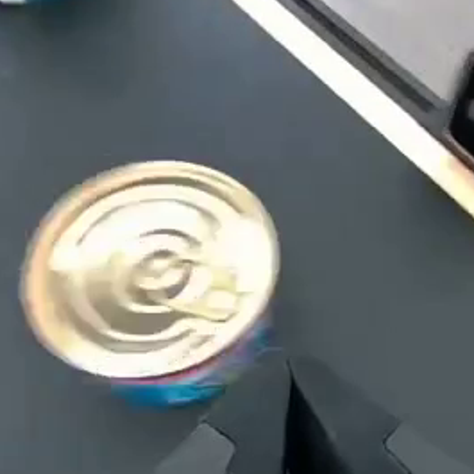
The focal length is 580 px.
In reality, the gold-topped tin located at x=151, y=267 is 8.8 centimetres wide.
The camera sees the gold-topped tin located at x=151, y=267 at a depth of 20.3 centimetres.
